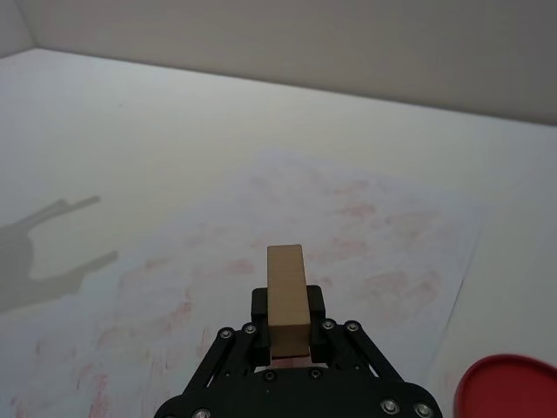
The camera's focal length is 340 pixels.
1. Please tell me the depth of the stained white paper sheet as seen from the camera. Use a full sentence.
By my estimate, the stained white paper sheet is 22.8cm from the camera.
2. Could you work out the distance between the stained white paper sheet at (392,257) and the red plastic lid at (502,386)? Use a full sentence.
The estimated distance from the red plastic lid at (502,386) to the stained white paper sheet at (392,257) is 9.1cm.
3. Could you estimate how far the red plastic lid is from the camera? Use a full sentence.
The red plastic lid sits 15.7cm from the camera.
